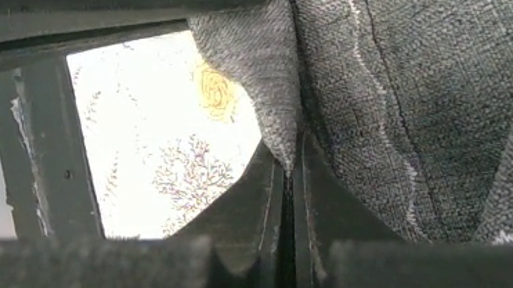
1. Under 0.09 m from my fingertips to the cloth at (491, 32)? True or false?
true
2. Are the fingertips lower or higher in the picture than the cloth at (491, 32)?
lower
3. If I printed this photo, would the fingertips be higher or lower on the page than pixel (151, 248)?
higher
